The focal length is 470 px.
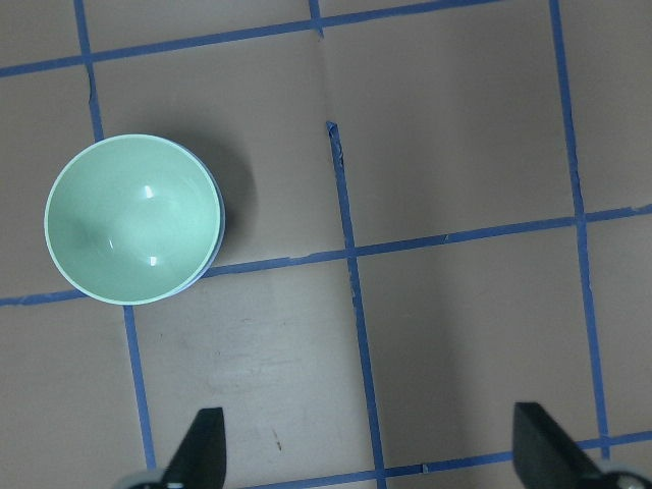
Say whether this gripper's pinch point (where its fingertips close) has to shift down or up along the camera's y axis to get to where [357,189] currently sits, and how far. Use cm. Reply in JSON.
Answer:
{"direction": "up", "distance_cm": 11.4}

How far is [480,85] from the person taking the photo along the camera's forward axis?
0.48 m

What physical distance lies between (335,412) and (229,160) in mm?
285

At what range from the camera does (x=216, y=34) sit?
48.0 centimetres

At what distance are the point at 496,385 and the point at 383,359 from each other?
4.81 inches

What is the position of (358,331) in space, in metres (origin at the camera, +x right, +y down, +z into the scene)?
(0.029, 0.092, 0.493)

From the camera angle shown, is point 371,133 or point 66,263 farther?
point 371,133

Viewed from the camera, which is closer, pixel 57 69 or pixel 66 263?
pixel 66 263

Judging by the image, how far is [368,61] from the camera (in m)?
0.48

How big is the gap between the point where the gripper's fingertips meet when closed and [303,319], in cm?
33.5

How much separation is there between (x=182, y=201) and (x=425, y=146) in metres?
0.25

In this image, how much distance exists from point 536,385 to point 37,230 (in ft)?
1.79

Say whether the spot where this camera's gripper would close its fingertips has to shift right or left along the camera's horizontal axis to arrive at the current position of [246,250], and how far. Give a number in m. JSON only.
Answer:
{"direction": "left", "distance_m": 0.100}

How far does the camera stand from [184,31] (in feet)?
1.57

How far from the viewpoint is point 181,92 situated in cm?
48.2

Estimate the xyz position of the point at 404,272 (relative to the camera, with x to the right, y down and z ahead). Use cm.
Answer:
(7.7, 3.0, 49.0)

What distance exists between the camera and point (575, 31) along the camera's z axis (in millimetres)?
477

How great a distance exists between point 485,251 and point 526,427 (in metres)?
0.37

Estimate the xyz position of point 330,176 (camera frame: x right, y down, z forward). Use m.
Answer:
(0.000, -0.069, 0.486)

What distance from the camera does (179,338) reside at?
495 millimetres

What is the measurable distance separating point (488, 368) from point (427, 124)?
10.30 inches

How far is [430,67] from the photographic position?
48.1 centimetres

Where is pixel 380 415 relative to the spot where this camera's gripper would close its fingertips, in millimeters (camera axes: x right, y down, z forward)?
(41, 122, 336)

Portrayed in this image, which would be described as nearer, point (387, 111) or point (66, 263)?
point (66, 263)

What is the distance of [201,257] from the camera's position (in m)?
0.46
